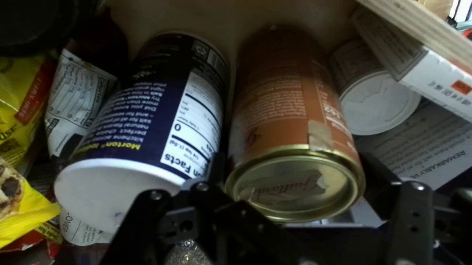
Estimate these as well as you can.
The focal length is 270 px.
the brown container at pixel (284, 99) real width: 0.069 m
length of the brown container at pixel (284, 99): 0.146 m
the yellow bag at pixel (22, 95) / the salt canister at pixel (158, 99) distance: 0.078 m
